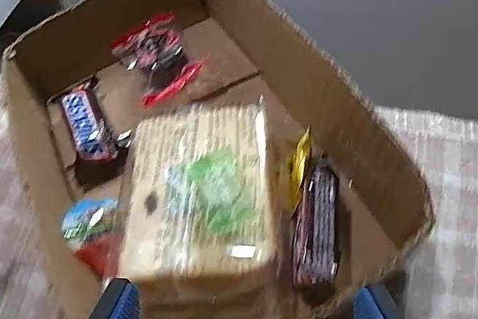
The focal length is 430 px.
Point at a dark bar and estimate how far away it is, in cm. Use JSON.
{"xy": [317, 227], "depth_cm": 20.1}
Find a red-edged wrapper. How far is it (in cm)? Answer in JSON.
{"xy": [156, 52], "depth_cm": 28.1}
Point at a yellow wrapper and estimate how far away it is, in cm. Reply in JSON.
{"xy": [300, 164], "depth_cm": 22.9}
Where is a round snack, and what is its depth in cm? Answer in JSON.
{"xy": [87, 227], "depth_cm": 23.2}
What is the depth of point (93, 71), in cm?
32.3
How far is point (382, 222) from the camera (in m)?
0.230
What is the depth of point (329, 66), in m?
0.222
